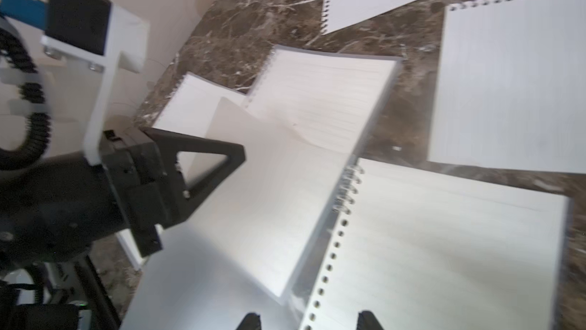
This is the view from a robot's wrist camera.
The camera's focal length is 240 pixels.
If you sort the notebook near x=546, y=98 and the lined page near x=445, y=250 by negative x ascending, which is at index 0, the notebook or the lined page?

the notebook

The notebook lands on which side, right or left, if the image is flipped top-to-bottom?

right

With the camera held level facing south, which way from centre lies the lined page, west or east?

west

